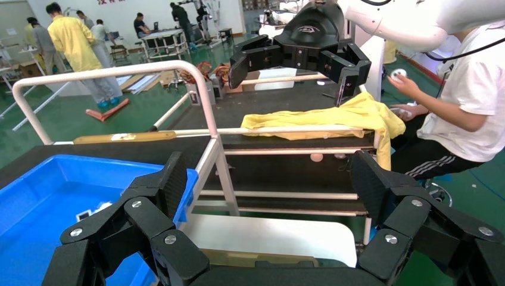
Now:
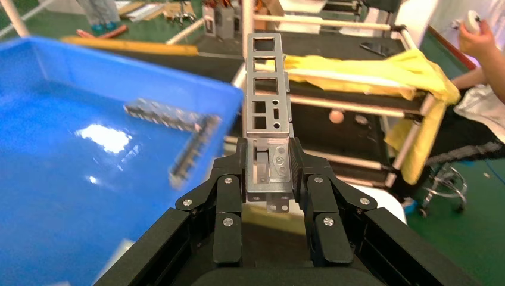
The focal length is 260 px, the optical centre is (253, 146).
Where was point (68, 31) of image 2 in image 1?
[78, 113]
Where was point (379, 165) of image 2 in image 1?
[356, 196]
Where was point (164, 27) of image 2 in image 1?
[162, 93]
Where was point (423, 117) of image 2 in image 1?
[376, 150]
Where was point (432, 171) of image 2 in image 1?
hidden
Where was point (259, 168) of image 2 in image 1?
hidden
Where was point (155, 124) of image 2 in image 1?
hidden
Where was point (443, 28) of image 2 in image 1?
[413, 54]
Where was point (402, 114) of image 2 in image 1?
[359, 150]
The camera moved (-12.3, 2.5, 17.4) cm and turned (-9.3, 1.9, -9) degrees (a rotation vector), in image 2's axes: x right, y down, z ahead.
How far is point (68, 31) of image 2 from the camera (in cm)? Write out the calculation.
Same point in image 1: (78, 113)
Lens distortion: small
Without the rotation = (78, 113) rotated by (9.3, -1.9, 9) degrees = (68, 38)
Disparity in y = 38 - 31 = 7 px, too small to triangulate
Depth by eye ≈ 416.6 cm
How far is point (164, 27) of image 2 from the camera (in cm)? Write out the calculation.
Same point in image 1: (162, 93)
Lens distortion: small
Without the rotation = (162, 93) rotated by (9.3, -1.9, 9) degrees = (161, 31)
Disparity in y = 31 - 27 = 4 px, too small to triangulate
Depth by eye ≈ 482.9 cm
